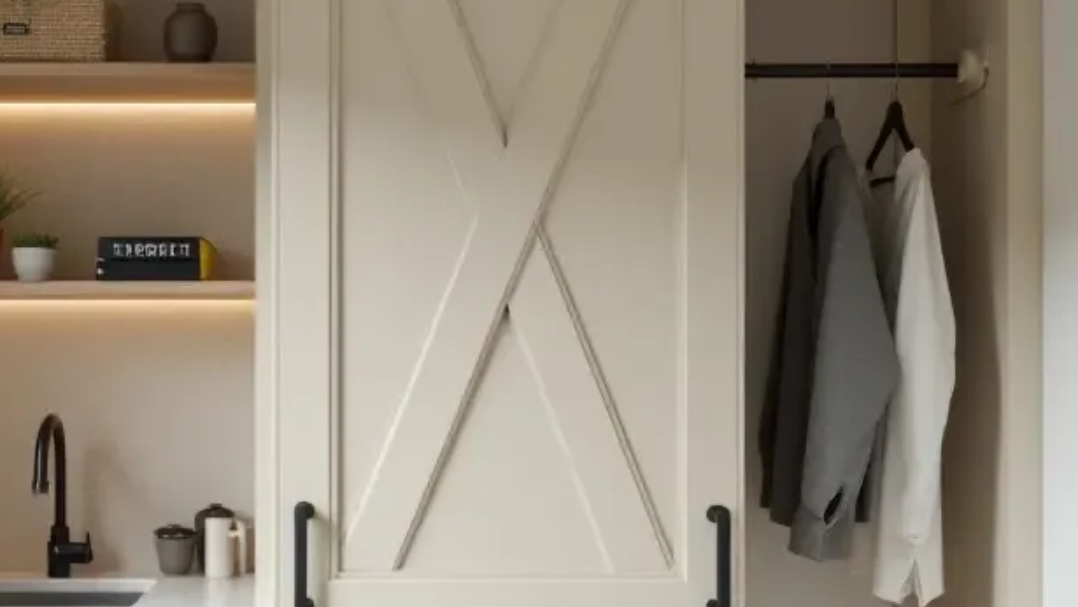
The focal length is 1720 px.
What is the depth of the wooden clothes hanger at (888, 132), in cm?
343.8
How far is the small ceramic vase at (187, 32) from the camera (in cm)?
344.9
